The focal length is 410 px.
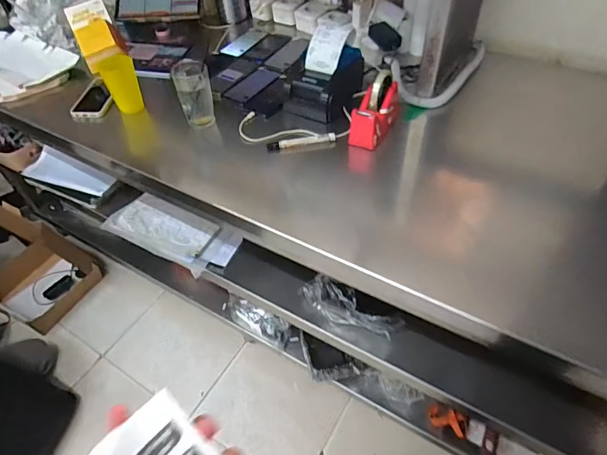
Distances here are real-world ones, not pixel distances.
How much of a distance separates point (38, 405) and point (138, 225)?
0.642m

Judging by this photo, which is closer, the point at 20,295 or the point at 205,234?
the point at 205,234

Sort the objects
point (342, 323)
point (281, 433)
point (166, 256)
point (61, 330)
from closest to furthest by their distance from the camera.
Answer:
point (342, 323) → point (166, 256) → point (281, 433) → point (61, 330)

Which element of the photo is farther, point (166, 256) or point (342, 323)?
point (166, 256)

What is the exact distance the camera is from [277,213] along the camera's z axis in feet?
4.764

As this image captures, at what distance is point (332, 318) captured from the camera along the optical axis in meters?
0.903

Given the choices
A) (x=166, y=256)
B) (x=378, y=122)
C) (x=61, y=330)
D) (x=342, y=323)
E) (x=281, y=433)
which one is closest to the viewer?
(x=378, y=122)

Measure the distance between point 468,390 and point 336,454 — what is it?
476 mm

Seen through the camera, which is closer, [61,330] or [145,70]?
[145,70]

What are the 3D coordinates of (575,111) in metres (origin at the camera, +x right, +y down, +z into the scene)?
(0.741, -0.317, 1.108)

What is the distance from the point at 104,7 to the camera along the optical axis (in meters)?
1.128

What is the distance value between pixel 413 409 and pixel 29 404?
110.2 centimetres

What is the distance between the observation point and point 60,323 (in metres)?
1.419

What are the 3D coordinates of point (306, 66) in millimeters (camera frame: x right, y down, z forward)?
(6, -360, 905)

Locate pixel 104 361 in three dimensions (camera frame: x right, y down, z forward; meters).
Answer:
(-0.654, 0.439, 1.331)

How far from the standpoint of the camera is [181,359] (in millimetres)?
1338

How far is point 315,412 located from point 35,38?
1.356 m

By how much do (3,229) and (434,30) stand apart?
1.605 meters

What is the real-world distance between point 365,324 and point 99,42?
978mm

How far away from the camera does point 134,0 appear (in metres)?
1.157

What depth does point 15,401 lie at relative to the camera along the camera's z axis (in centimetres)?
117.3

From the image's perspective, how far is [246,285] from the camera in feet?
3.337

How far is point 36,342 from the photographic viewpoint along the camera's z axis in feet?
4.203
